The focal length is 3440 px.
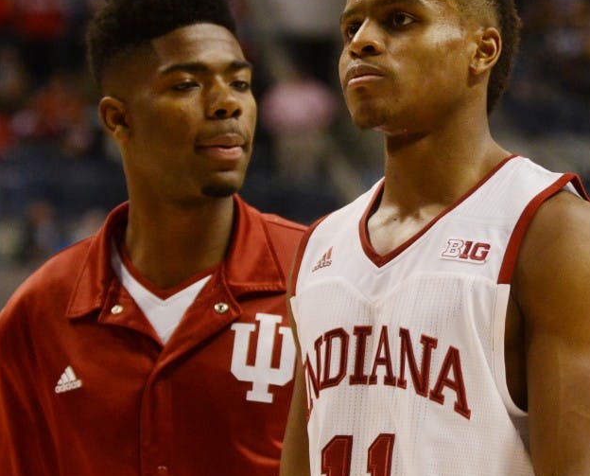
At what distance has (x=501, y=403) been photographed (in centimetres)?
605

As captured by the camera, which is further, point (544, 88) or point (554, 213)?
point (544, 88)

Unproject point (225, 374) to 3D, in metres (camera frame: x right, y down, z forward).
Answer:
(-0.17, 0.33, 8.21)

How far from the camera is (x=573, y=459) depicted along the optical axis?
5.80 meters

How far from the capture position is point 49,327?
28.2 ft

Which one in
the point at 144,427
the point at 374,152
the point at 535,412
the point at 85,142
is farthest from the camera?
the point at 374,152

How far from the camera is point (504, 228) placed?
6108 millimetres

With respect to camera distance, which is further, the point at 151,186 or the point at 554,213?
the point at 151,186

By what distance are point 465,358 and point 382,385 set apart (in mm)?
316

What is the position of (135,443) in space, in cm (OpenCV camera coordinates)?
(-38, 49, 825)

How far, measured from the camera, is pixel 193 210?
334 inches

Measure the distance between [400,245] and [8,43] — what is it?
108ft

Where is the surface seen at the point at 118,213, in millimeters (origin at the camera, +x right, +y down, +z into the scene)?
(-460, -64, 8967)

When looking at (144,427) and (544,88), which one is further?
(544,88)

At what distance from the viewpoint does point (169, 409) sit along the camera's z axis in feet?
26.9

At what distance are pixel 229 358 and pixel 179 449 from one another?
25cm

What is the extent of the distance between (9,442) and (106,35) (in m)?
1.08

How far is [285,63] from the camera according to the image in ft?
142

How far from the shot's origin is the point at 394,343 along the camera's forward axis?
20.5 ft

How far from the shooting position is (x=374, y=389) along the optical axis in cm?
634

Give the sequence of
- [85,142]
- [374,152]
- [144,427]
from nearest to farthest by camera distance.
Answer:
[144,427] → [85,142] → [374,152]

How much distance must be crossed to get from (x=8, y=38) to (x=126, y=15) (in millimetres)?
31041

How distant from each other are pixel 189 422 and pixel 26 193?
941 inches
